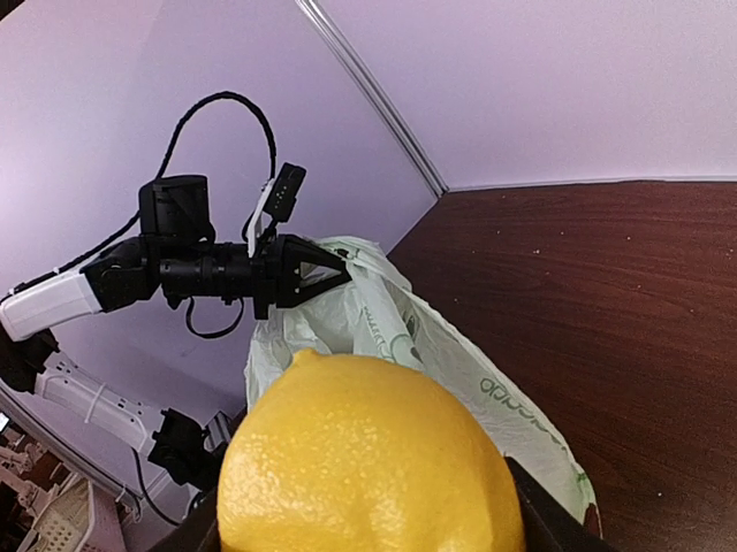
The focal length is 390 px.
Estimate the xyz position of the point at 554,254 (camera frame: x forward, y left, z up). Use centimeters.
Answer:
(50.9, -25.3, 2.7)

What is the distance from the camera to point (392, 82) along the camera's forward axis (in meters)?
0.784

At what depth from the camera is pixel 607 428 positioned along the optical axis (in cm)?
28.9

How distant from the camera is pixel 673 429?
0.244 metres

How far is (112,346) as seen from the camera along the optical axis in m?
0.612

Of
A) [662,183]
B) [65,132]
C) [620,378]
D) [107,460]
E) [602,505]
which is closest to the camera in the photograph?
[602,505]

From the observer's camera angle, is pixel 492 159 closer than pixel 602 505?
No

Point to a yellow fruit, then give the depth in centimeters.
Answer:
(369,460), 6.4 centimeters

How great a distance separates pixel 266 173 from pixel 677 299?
0.714m

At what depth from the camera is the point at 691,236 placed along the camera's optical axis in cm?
36.4

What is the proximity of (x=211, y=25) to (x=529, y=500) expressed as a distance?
869 mm

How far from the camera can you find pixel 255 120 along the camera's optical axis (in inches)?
28.10

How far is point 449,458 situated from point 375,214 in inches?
32.94

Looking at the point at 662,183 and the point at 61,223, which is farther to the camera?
the point at 61,223

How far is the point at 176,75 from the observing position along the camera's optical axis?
61.7cm

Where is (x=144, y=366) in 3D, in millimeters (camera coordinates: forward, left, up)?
(649, 442, -178)

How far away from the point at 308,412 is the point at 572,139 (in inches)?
25.82

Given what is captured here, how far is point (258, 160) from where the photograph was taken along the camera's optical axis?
729 millimetres
